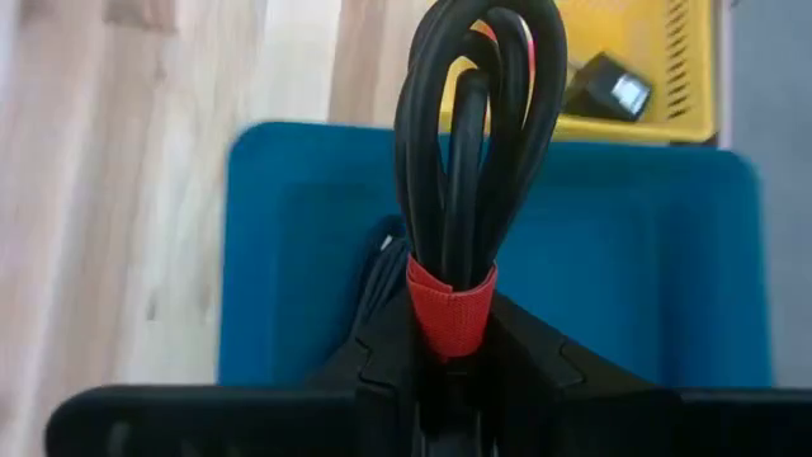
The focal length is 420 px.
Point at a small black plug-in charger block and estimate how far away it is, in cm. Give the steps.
Pixel: (607, 94)
Edge pixels: (574, 78), (642, 112)
Apparent span = sqrt((642 - 574)^2 + (112 - 78)^2) = 76 px
Physical span: about 4.3 cm
Depth = focal length * physical span / apparent span = 420 * 4.3 / 76 = 23.8 cm
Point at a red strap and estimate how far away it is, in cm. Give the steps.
Pixel: (452, 311)
Edge pixels: (414, 307), (487, 315)
Apparent span = sqrt((487 - 414)^2 + (315 - 307)^2) = 73 px
Physical span: about 1.5 cm
Depth = focal length * physical span / apparent span = 420 * 1.5 / 73 = 8.6 cm
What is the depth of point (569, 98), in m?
0.247
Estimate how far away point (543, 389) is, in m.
0.063
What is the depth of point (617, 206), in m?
0.262
